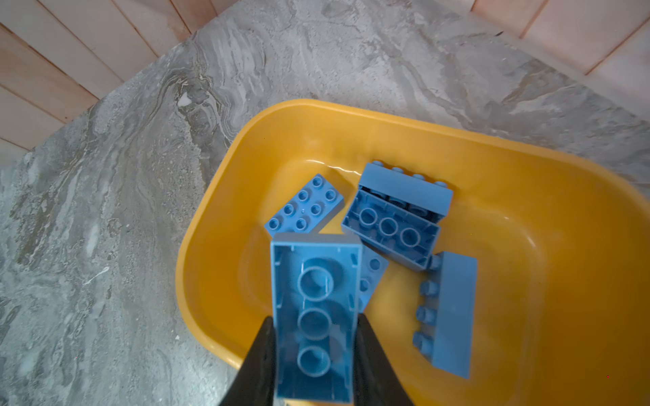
### Find the distance between the yellow tub at (527, 229) and the held blue brick at (317, 281).
[A] 29.4 cm
[B] 17.4 cm
[C] 10.3 cm
[D] 6.1 cm
[B]

### Let me know the depth of the yellow tub at (527, 229).
[A] 16.3 cm
[B] 11.1 cm
[C] 35.2 cm
[D] 23.9 cm
[A]

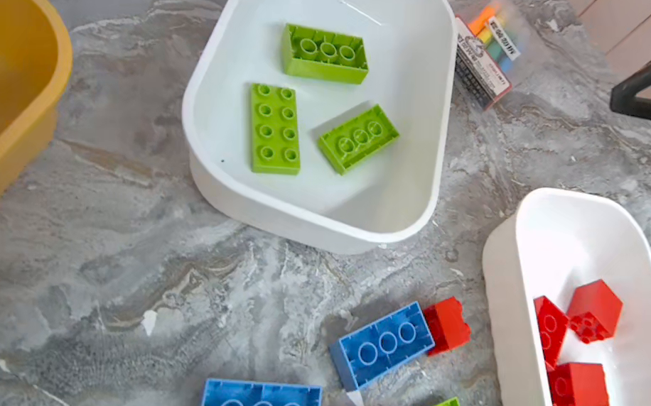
### Find the distance between the spot at (601, 203) and the marker pack at (490, 49).
[A] 19.6 cm
[B] 13.5 cm
[A]

### Let me know the depth of the marker pack at (490, 49).
[A] 47.9 cm
[B] 26.8 cm
[C] 15.0 cm
[D] 8.4 cm
[A]

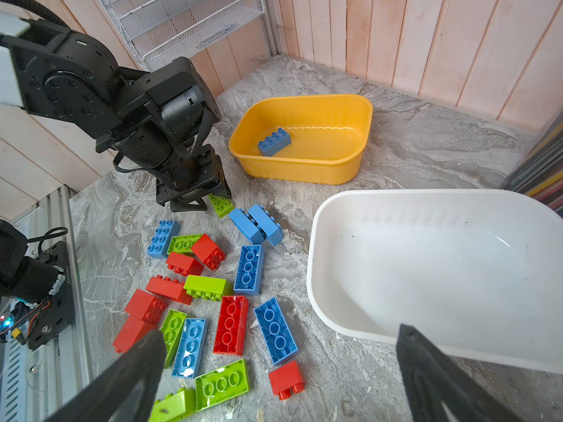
### Find the distance between the lime green brick at (221, 205) and the spot at (543, 389).
[A] 43.9 cm
[B] 5.0 cm
[C] 21.2 cm
[D] 10.3 cm
[A]

### Let me know the depth of the lime green brick at (221, 205).
[A] 9.2 cm
[B] 19.9 cm
[C] 4.3 cm
[D] 43.1 cm
[D]

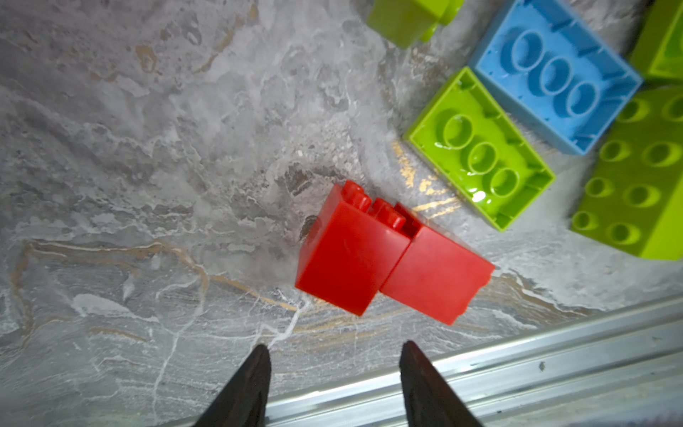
### Find the distance between the grey marbled tabletop at (148, 148) and the spot at (257, 216).
[A] 22.7 cm
[B] 5.4 cm
[C] 11.0 cm
[D] 46.6 cm
[B]

### Let me know the depth of the grey marbled tabletop at (148, 148).
[A] 5.1 cm
[B] 10.5 cm
[C] 44.4 cm
[D] 21.6 cm
[B]

